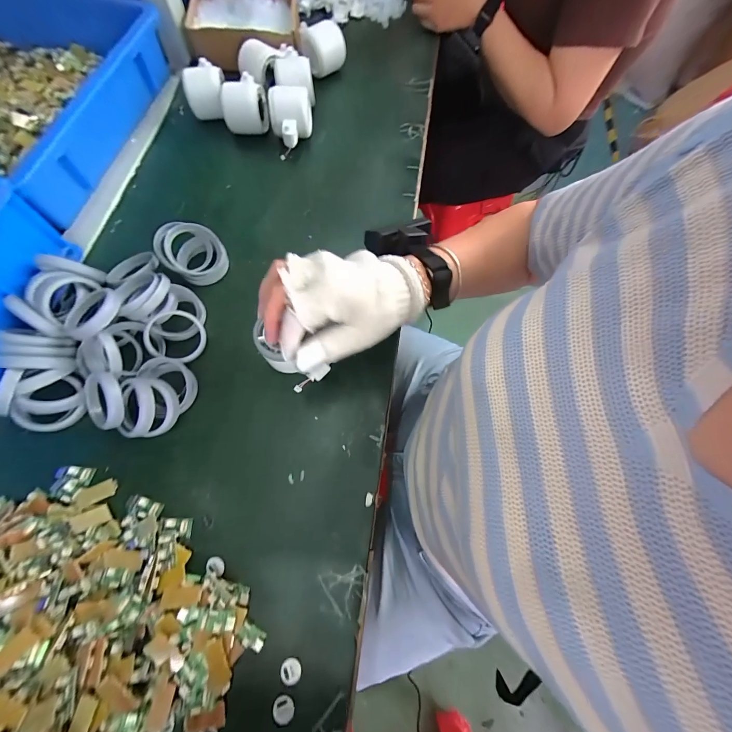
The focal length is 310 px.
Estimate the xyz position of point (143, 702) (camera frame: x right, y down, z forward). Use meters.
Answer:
(-0.180, 0.272, 0.251)

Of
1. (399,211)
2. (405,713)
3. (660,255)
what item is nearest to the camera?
(660,255)

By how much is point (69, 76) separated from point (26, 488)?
0.623m

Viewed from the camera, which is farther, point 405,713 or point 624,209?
point 405,713

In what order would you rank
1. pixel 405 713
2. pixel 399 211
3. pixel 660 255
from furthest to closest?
pixel 405 713 > pixel 399 211 > pixel 660 255

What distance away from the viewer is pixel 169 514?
11.53 inches

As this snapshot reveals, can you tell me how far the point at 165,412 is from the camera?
12.84 inches

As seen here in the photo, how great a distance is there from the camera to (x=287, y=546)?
0.975 feet

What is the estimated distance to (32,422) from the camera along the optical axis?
30.8 cm

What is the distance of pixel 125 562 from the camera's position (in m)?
0.283

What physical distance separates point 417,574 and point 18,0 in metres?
1.069

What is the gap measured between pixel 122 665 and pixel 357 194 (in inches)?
22.29

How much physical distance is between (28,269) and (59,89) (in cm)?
36.0

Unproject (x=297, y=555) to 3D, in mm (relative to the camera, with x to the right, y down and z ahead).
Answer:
(-65, 179, 294)

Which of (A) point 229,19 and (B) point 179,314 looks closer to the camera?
(B) point 179,314

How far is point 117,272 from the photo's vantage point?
0.379 metres

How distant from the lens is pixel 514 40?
56.9 cm

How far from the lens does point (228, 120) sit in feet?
1.535

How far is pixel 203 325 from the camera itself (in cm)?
35.9

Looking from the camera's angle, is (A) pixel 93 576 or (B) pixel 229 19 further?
(B) pixel 229 19

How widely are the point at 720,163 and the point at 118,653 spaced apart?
52.7 cm

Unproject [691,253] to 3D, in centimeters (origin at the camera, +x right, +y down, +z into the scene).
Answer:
(16.7, -5.8, 15.9)

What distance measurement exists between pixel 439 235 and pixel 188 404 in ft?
2.902
